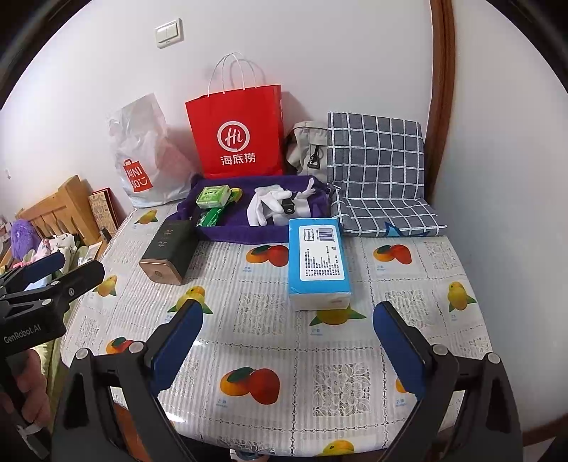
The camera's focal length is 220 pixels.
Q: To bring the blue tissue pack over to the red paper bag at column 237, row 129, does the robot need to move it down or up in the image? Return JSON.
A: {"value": "up"}
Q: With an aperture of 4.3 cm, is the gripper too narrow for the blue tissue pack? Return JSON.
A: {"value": true}
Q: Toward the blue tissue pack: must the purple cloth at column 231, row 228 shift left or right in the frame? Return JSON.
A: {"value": "right"}
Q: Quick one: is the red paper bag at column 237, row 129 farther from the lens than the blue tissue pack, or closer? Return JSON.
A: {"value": "farther"}
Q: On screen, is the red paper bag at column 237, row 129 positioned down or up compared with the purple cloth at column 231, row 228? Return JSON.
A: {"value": "up"}
